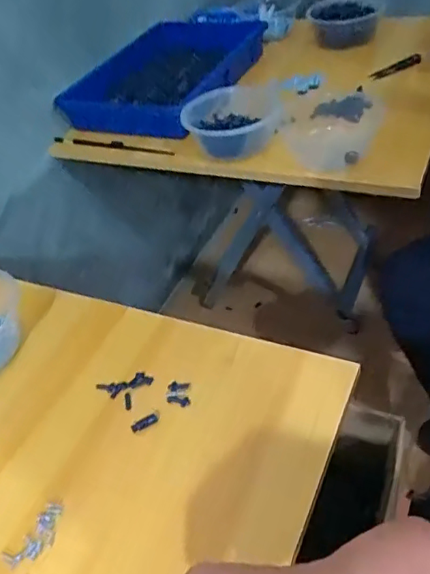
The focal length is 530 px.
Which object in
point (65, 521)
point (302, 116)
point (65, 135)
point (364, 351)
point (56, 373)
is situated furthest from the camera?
point (364, 351)

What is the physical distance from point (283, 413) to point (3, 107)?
0.580 m

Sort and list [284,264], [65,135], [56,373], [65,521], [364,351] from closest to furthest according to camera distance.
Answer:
[65,521], [56,373], [65,135], [364,351], [284,264]

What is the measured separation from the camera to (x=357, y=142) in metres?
0.702

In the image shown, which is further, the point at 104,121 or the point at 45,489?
the point at 104,121

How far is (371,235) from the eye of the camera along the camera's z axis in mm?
1075

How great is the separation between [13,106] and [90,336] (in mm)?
404

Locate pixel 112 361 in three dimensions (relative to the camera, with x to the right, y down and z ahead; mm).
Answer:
(-97, 70, 503)

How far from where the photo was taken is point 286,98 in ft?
2.475

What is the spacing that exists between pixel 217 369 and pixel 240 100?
0.409 metres

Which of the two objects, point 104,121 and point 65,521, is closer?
point 65,521

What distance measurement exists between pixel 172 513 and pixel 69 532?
77 millimetres

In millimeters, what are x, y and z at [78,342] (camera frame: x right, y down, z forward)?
(-134, 55, 526)

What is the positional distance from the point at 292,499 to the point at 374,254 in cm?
75.6

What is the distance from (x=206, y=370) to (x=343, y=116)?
439mm

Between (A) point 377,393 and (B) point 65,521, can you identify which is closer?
(B) point 65,521

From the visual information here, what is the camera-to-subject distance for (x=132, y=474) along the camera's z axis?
422 millimetres

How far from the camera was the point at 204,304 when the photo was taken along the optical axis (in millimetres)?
1199

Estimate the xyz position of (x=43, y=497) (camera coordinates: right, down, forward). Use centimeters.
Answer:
(-13.4, 16.5, 41.8)

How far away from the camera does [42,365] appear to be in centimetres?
51.5

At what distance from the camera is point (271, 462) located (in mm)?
409

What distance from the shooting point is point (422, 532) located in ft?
0.858

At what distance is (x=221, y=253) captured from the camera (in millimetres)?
1163
